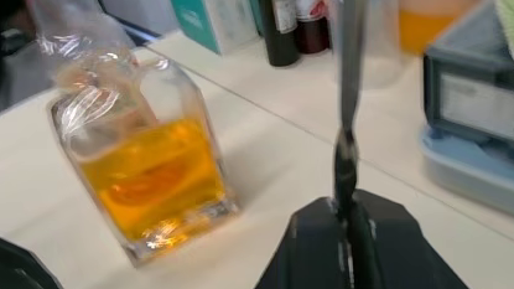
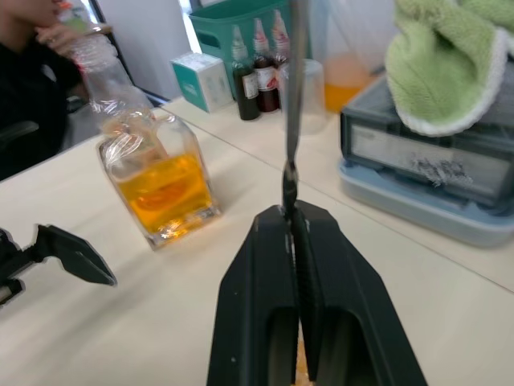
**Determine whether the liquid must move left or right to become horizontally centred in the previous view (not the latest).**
Right

